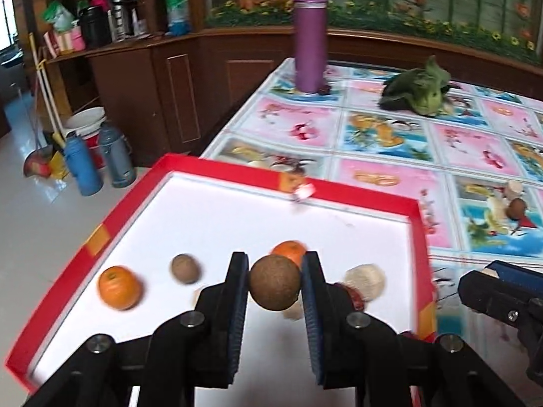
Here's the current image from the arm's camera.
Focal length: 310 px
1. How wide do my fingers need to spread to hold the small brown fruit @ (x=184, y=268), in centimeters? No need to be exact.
Approx. 2 centimeters.
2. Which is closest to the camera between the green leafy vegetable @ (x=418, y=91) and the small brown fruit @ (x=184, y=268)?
The small brown fruit.
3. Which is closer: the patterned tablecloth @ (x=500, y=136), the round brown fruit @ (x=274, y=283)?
The round brown fruit.
